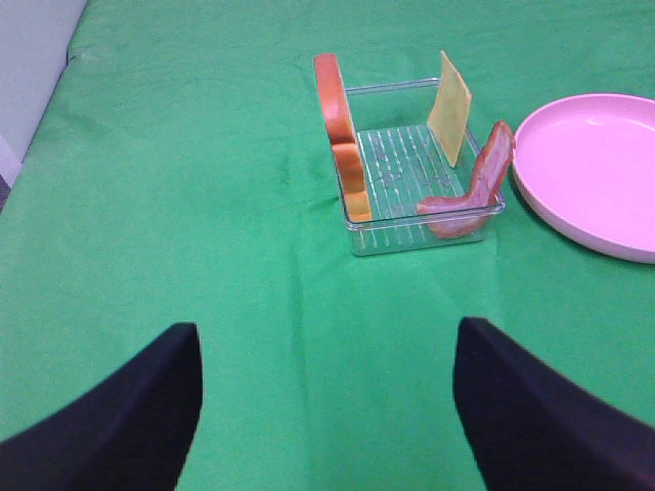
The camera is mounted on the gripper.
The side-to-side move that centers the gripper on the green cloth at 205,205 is 11cm to the left.
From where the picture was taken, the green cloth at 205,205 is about 50cm away.
